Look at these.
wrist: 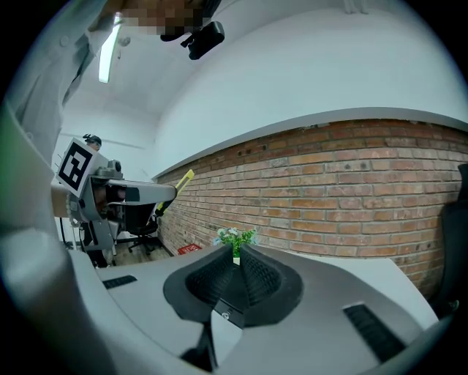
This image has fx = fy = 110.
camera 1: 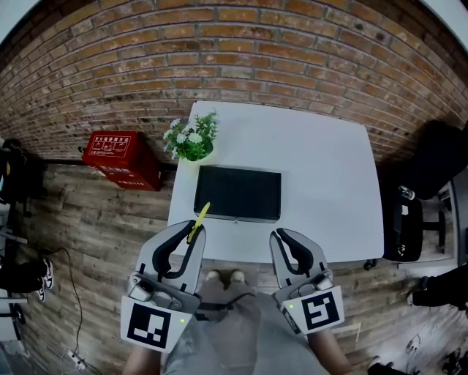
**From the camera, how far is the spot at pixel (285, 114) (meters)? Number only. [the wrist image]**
0.486

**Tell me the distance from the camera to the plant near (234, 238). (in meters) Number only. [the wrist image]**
0.429

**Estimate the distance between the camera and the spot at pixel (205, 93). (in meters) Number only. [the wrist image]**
0.997

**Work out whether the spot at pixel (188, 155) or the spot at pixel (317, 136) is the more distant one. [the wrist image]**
spot at pixel (188, 155)

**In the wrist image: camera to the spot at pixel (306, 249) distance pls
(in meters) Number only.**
0.488

